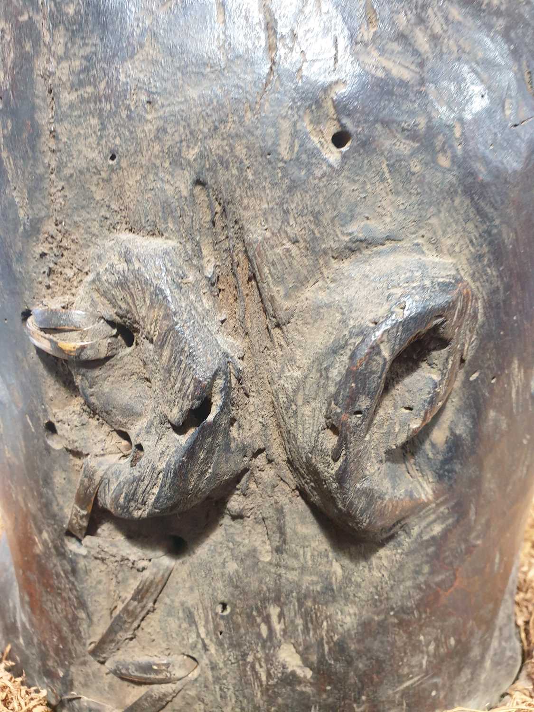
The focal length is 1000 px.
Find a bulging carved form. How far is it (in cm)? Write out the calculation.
Pixel: (159, 383)
Opposite edges: (140, 240), (174, 511)
Size in the image = √((174 - 140)² + (511 - 240)²) = 273 px
True size ≈ 7.5 cm
Depth = focal length · true size / size in the image = 1000 · 7.5 / 273 = 27.5 cm
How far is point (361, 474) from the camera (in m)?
0.276
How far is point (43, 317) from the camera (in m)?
0.277
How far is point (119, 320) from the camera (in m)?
0.275
